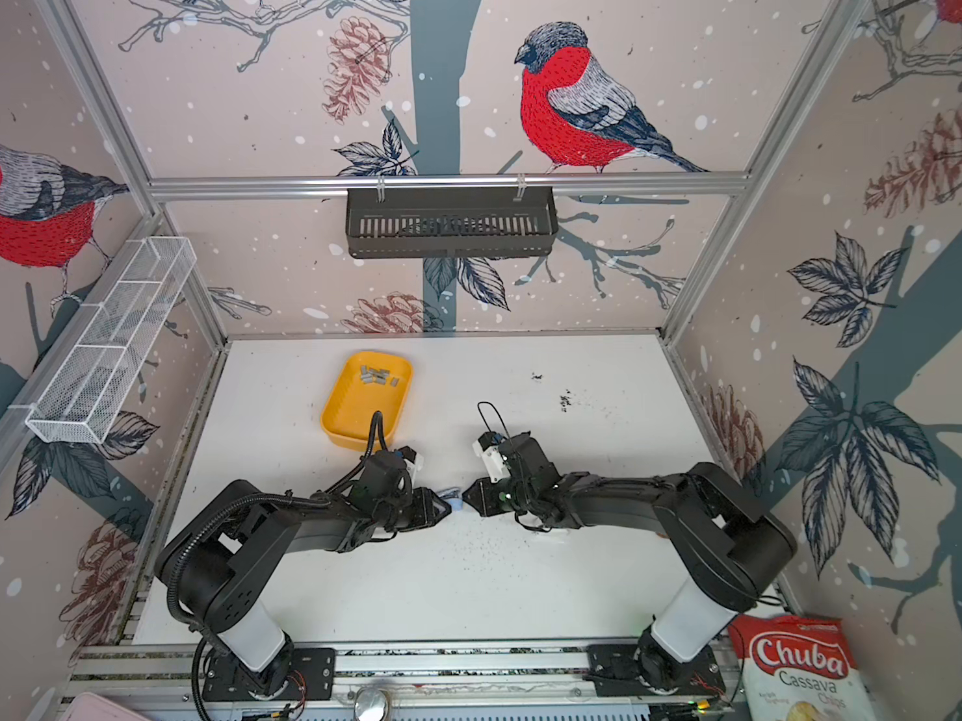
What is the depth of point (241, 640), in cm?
56.3
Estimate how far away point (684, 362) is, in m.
1.224
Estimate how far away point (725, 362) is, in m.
1.107
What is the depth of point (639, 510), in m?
0.551
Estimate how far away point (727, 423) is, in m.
1.043
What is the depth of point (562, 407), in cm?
108.9
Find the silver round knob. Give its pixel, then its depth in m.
(370, 701), 0.633 m
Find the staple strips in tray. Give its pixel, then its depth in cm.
(368, 375), 114.7 cm
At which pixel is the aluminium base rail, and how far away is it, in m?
(575, 690), 0.732 m
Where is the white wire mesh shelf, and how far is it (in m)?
(110, 335), 0.801 m
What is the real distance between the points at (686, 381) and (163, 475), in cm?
126.0
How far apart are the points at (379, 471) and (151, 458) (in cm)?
57.0
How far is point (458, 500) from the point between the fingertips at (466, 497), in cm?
1.8
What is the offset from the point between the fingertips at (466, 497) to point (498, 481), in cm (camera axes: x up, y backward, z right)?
4.9, 8.0, 4.9
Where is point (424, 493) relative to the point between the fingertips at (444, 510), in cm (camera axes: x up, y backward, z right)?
5.5, 8.6, -4.0
